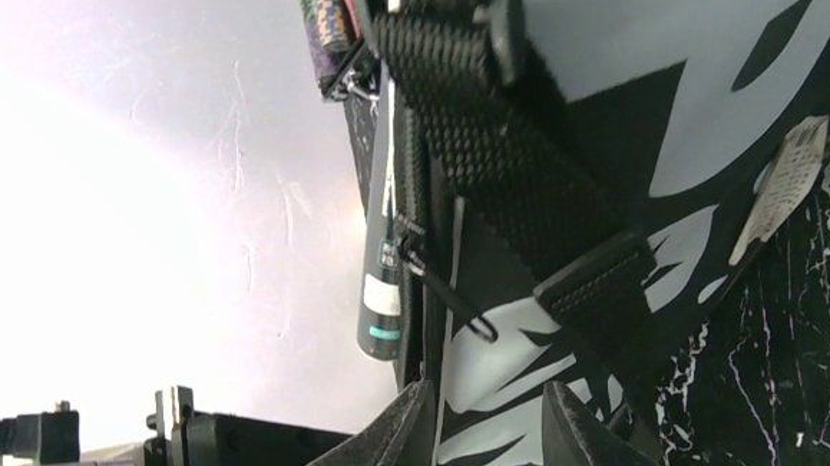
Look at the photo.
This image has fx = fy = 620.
- How much do the fingers need to go left or right to get in line with the bag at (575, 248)?
- right: 1.8 centimetres
- If I'm looking through this camera, how far away is the bag?
A. 26.2 centimetres
B. 12.4 centimetres
- B
- Give me the depth of the black webbing strap.
A. 11.4 centimetres
B. 22.7 centimetres
- A
